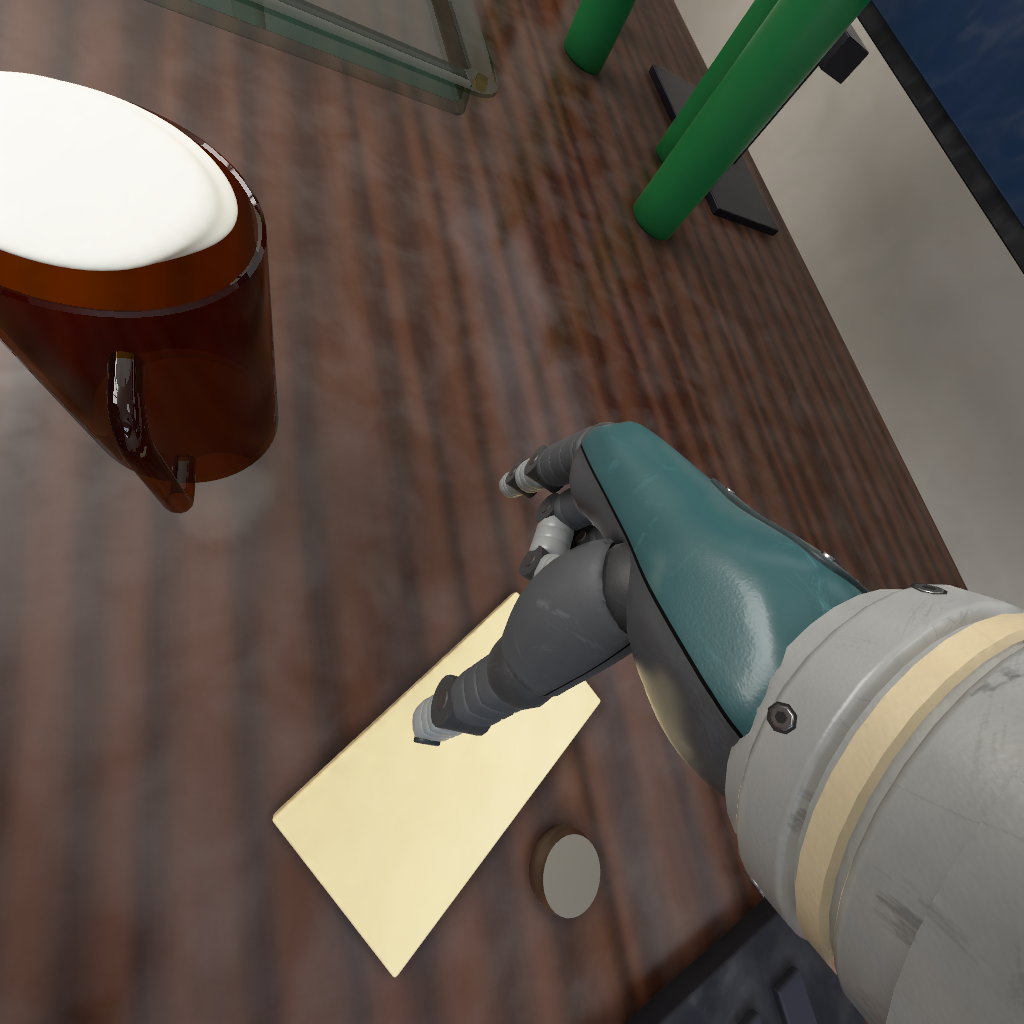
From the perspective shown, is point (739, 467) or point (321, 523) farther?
point (739, 467)

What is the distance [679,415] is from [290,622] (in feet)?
1.509

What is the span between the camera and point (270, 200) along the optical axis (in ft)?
1.196

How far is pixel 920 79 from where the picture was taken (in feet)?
1.822

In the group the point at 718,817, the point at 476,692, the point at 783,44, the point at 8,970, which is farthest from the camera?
the point at 783,44

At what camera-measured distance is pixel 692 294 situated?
0.617 metres

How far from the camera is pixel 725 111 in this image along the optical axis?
1.596ft

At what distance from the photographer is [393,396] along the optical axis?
13.93 inches

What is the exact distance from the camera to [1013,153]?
49.0 cm

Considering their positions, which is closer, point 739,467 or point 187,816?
point 187,816

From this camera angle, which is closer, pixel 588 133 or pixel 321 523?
pixel 321 523

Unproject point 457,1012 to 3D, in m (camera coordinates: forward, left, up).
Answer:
(0.243, 0.031, -0.287)

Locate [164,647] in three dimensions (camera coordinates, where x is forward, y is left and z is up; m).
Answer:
(0.240, 0.197, -0.077)

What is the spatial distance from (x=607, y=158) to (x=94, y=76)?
59.7 centimetres

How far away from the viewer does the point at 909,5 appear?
1.813 feet

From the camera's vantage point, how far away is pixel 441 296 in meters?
0.412

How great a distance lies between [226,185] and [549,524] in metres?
0.187

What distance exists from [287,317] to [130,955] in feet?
1.275

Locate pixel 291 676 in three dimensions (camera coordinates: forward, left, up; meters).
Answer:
(0.261, 0.136, -0.101)

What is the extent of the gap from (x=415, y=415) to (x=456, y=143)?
1.247 feet

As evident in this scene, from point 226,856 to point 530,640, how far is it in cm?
24.5

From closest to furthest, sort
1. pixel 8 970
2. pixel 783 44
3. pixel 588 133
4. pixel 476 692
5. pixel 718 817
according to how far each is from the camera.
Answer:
pixel 476 692 < pixel 8 970 < pixel 718 817 < pixel 783 44 < pixel 588 133

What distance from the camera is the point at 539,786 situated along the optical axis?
30.2 cm
